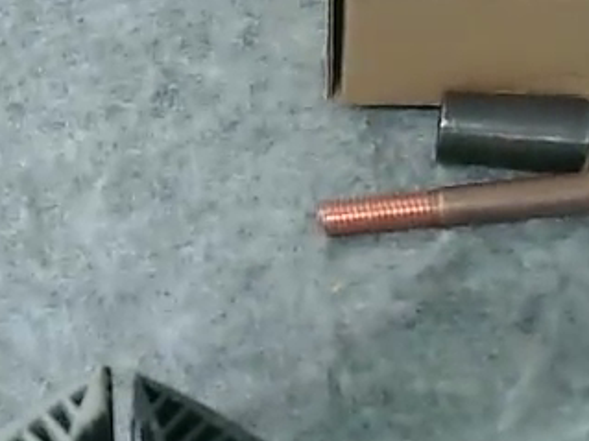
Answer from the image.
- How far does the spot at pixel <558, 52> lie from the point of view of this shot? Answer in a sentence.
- The depth of the spot at pixel <558, 52> is 208mm.
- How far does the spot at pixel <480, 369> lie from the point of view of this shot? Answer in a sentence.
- The depth of the spot at pixel <480, 369> is 180mm.
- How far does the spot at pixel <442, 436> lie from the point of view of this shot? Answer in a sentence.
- The depth of the spot at pixel <442, 436> is 174mm.
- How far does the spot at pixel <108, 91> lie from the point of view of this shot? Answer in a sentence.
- The depth of the spot at pixel <108, 91> is 219mm.
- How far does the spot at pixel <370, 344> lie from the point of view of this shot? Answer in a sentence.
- The depth of the spot at pixel <370, 344> is 183mm.
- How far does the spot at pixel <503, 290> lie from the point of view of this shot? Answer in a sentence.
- The depth of the spot at pixel <503, 290> is 189mm.
